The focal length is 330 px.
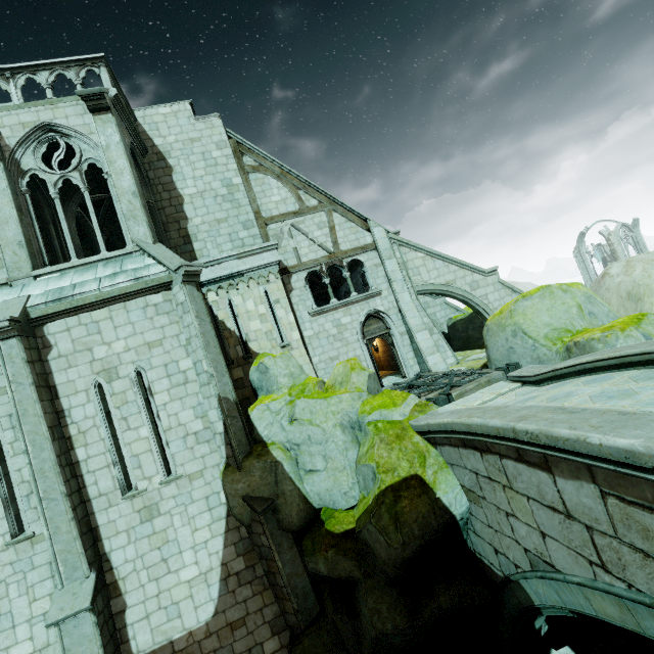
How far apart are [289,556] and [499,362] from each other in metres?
8.16

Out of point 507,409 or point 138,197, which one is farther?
point 138,197

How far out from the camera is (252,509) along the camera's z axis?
8.10 meters

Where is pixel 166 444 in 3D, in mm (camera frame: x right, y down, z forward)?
(-4207, 3058, 8547)

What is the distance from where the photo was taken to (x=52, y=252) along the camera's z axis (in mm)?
11867

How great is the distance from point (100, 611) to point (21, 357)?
6076 millimetres

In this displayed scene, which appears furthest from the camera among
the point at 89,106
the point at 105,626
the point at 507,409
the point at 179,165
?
the point at 179,165

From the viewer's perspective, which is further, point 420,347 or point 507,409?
point 420,347

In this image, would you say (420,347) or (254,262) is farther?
(420,347)

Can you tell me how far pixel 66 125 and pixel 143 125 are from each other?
3.87 metres

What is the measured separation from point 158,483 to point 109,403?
7.96ft

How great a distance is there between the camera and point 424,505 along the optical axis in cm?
600

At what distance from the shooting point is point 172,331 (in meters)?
8.95

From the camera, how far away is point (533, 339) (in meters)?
9.18

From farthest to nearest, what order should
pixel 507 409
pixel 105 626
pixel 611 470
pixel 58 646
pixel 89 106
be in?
pixel 89 106, pixel 105 626, pixel 58 646, pixel 507 409, pixel 611 470

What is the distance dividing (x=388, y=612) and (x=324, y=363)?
872cm

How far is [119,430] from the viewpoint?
8.39 m

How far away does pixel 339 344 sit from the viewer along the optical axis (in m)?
14.1

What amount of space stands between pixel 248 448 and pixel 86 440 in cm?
402

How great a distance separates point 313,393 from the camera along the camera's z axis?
29.6 feet

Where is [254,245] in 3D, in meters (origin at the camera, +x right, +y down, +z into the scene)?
(-2.78, -3.13, 12.61)

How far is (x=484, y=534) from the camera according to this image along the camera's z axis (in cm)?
593

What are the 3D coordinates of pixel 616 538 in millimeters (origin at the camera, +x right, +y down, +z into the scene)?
(2938, 2140, 3316)
